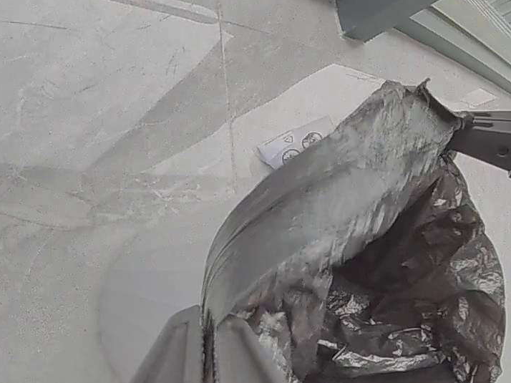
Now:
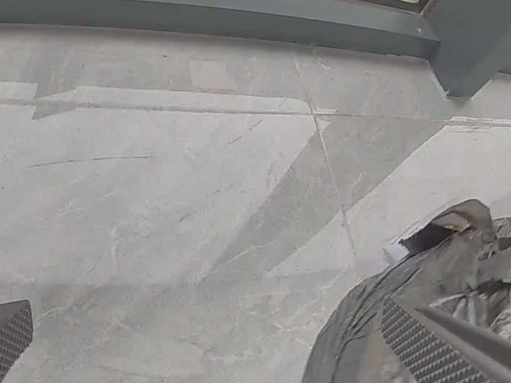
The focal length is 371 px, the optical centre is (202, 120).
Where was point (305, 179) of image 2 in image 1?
[200, 74]
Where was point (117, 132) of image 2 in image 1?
[36, 0]
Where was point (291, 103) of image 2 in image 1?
[202, 5]
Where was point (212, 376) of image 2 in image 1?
[96, 230]
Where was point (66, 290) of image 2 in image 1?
out of view
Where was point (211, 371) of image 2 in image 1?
[95, 225]
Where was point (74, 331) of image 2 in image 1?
out of view
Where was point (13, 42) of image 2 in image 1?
out of view
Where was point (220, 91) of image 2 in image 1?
out of view
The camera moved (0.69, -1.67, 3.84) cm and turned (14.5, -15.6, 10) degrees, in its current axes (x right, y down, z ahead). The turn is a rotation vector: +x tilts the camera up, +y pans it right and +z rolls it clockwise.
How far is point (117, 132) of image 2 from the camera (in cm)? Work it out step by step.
Match in image 1: (36, 0)
Lens distortion: too large to triangulate
Estimated depth ≈ 37.9 cm
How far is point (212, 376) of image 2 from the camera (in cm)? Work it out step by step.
Match in image 1: (96, 230)
Lens distortion: too large to triangulate
Estimated depth ≈ 26.0 cm
